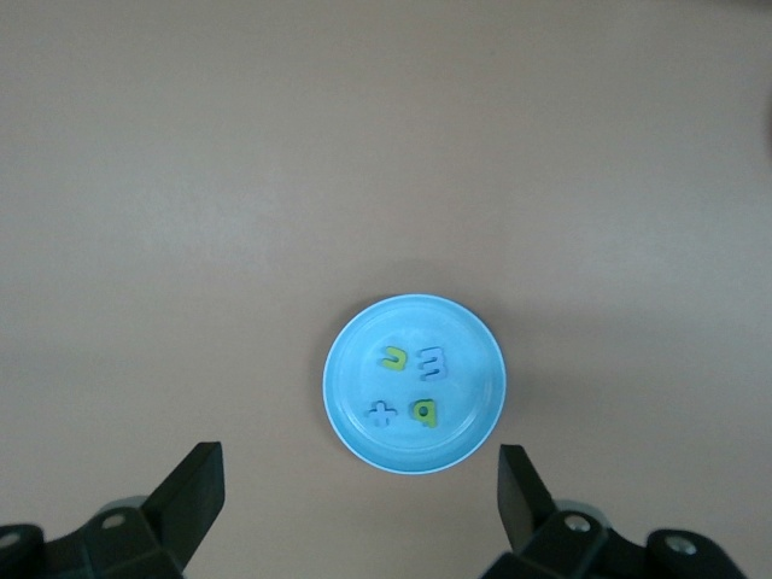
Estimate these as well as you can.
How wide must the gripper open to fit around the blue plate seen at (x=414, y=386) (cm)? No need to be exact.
Maybe 20 cm.

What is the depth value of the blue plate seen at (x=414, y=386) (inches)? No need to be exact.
21 in.

